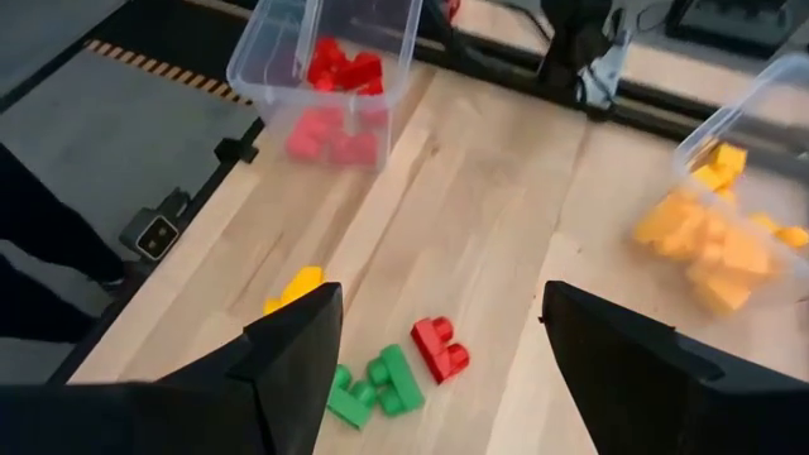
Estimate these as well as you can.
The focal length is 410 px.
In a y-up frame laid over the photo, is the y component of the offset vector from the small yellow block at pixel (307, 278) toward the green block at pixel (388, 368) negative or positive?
negative
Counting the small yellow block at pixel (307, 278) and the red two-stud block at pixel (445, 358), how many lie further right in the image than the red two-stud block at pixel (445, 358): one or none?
none
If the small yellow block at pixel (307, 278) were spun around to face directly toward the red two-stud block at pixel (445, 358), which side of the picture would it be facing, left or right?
right
